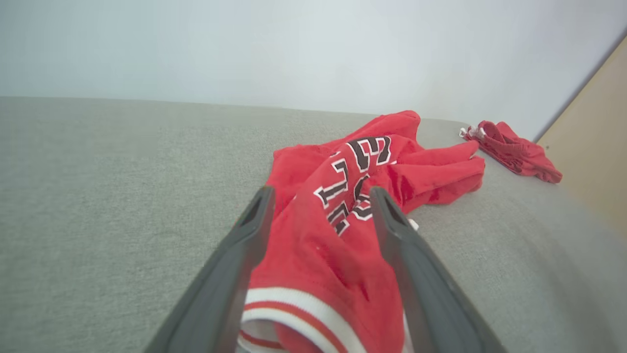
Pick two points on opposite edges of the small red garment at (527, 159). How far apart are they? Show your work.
True size ≈ 19.3 cm
Opposite edges: (477, 126), (560, 181)
Apparent size = √((560 - 477)² + (181 - 126)²) = 100 px
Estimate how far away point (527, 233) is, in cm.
30.0
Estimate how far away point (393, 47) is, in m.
0.587
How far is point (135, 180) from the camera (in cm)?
20.2
